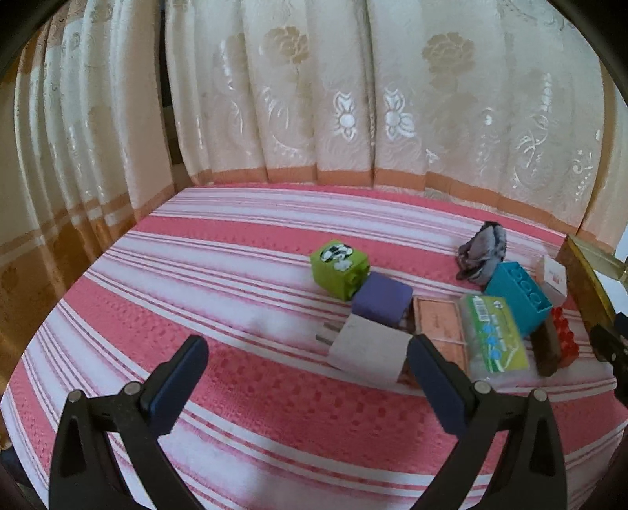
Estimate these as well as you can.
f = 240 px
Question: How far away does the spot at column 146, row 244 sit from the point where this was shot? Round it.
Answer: About 30 cm from the camera.

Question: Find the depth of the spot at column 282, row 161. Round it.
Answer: It's roughly 40 cm from the lens.

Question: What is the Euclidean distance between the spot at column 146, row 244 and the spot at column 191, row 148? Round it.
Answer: My estimate is 25 cm.

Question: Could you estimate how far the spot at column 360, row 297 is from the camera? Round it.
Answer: Roughly 18 cm from the viewpoint.

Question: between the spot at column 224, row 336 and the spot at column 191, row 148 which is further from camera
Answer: The spot at column 191, row 148 lies farther out.

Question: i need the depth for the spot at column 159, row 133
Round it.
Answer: Depth: 35 cm.

